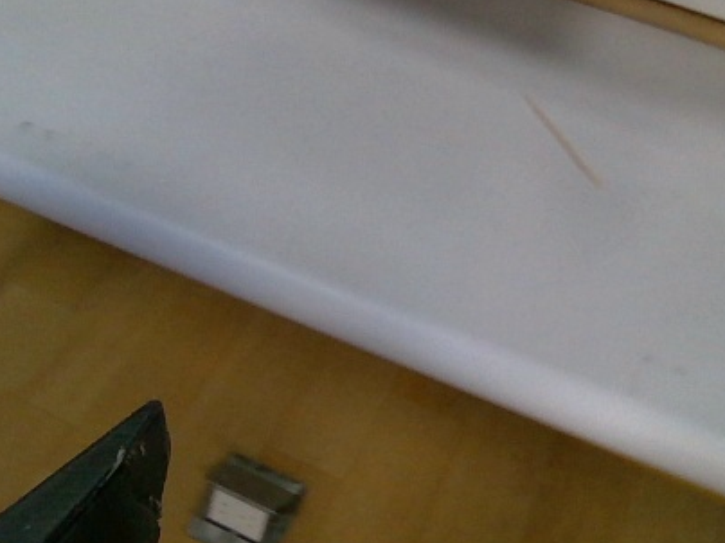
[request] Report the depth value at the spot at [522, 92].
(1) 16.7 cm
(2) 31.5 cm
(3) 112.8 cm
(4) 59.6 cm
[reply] 2
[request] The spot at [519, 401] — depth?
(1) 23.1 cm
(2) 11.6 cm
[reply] 1
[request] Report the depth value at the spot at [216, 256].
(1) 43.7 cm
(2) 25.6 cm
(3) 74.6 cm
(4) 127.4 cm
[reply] 2
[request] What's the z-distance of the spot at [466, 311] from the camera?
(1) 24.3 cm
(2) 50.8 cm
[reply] 1
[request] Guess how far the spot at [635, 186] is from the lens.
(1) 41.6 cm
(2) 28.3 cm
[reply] 2
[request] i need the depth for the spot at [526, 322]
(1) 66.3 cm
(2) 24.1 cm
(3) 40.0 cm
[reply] 2
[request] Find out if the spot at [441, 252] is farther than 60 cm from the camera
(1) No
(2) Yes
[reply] 1
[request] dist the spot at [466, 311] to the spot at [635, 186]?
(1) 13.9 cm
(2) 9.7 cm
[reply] 2
